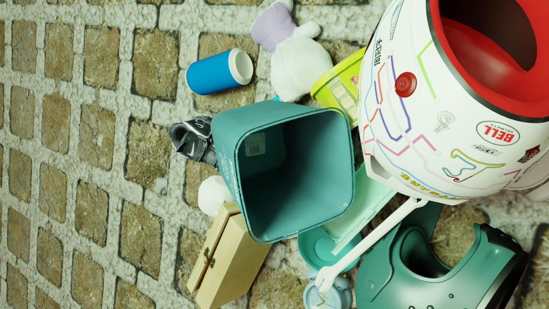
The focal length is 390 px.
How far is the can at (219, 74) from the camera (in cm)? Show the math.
Edges: (185, 79), (252, 62)
Physical size ≈ 15.3 cm
Size in the image = √((252 − 185)² + (79 − 62)²) = 69 px
Depth = focal length × physical size / size in the image = 390 × 15.3 / 69 = 86.5 cm
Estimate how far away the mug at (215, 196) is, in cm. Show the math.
Edges: (201, 182), (219, 211)
Physical size ≈ 7.4 cm
Size in the image = √((219 − 201)² + (211 − 182)²) = 34 px
Depth = focal length × physical size / size in the image = 390 × 7.4 / 34 = 84.9 cm
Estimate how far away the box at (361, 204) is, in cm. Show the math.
Edges: (391, 189), (331, 252)
Physical size ≈ 15.2 cm
Size in the image = √((391 − 331)² + (252 − 189)²) = 87 px
Depth = focal length × physical size / size in the image = 390 × 15.2 / 87 = 68.1 cm
